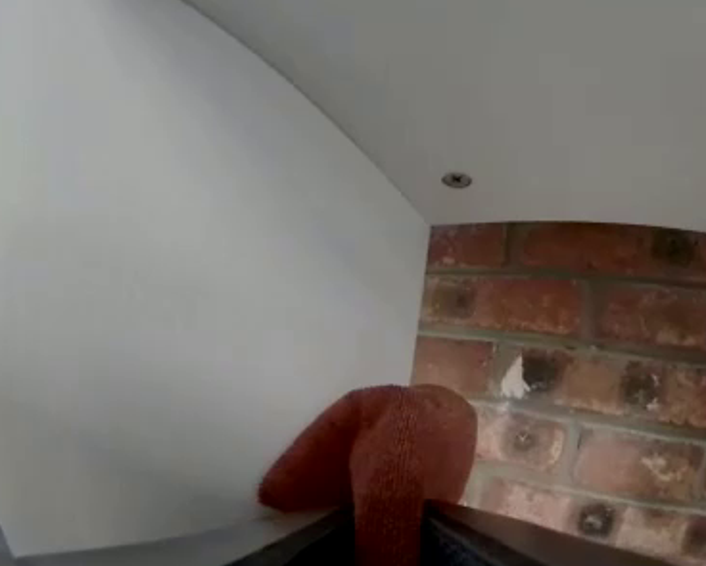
- the red cloth at [382, 446] camera distance: 3.6 inches
- point [653, 392] distance from viewpoint: 5.6 inches
- point [628, 259] depth estimate: 7.1 inches
- point [225, 355] depth: 3.3 inches
- distance camera to point [261, 175]: 3.8 inches
- straight-line distance the red cloth at [382, 446] to point [369, 169]: 4.9 inches
- Euclidean distance point [540, 192] to point [261, 175]: 5.1 inches
- point [540, 192] distance from lens: 5.3 inches
